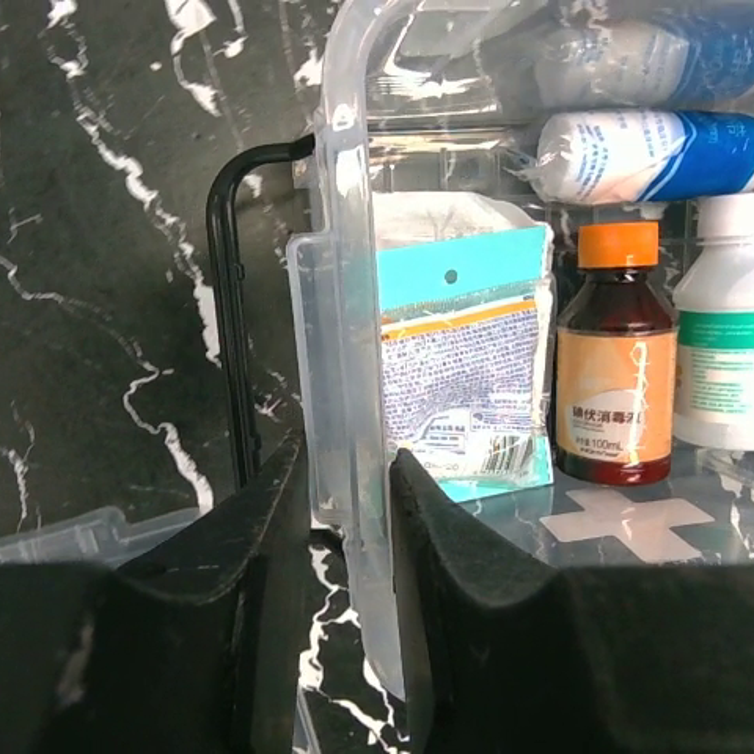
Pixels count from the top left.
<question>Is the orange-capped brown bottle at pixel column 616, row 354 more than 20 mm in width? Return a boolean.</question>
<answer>true</answer>
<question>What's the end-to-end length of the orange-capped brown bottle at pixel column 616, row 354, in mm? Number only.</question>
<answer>97</answer>
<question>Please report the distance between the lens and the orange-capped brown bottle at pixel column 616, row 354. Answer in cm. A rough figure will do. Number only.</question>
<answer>22</answer>
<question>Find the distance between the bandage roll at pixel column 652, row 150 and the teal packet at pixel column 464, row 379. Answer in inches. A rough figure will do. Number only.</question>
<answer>4</answer>
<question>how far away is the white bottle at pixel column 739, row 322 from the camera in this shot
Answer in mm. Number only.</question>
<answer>222</answer>
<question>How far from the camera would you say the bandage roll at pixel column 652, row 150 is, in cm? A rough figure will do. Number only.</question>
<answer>21</answer>
